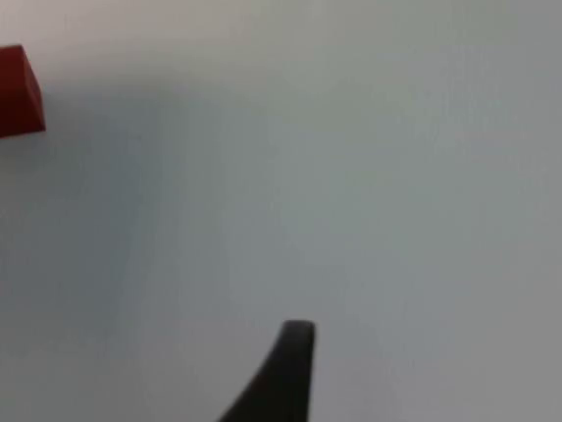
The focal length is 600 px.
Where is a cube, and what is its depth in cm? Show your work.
Pixel: (20, 91)
Edge pixels: (23, 47), (23, 133)
Size in pixels = 133 − 47 = 86 px
Actual size ≈ 6.3 cm
Depth = focal length × actual size / size in pixels = 600 × 6.3 / 86 = 44.0 cm
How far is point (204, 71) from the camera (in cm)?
50.1
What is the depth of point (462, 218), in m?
0.44
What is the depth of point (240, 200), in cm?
43.4
